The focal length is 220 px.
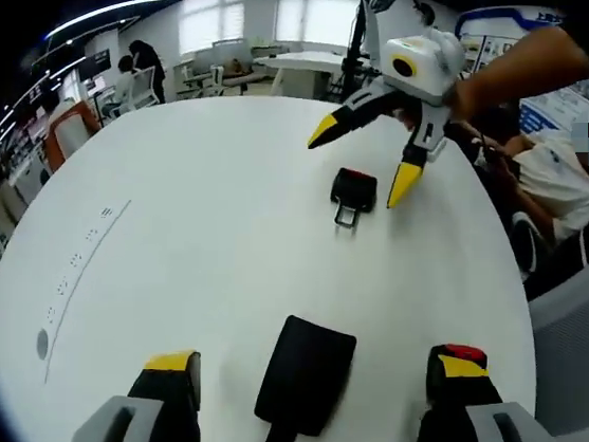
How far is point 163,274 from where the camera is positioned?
187 mm

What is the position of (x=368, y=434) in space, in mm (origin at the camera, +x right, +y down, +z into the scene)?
(50, 150, 100)

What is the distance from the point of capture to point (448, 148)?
18.64 inches

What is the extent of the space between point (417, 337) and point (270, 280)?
0.460 feet

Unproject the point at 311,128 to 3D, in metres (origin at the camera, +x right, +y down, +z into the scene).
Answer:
(0.030, -0.186, 0.423)

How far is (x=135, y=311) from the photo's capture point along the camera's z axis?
15.7 centimetres

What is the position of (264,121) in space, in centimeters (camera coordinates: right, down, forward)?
(-6.5, -21.3, 44.3)

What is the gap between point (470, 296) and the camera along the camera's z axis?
182 millimetres

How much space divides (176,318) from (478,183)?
22.36 inches

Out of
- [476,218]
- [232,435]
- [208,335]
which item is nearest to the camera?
[232,435]

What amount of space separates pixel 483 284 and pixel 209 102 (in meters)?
0.753

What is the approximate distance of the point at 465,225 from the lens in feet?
0.859

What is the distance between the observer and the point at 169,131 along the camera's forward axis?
1.393ft

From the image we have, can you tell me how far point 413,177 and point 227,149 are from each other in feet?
0.923

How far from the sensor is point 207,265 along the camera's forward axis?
197 millimetres

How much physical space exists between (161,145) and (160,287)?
1.065 feet

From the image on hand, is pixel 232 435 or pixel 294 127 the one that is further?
pixel 294 127

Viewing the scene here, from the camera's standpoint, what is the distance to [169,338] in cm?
14.5

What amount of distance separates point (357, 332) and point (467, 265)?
17.4 cm

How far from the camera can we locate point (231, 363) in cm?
13.8

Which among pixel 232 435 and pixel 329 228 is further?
pixel 329 228

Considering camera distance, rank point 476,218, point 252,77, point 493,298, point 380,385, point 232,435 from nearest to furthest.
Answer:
point 232,435
point 380,385
point 493,298
point 476,218
point 252,77

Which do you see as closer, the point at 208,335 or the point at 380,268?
the point at 208,335
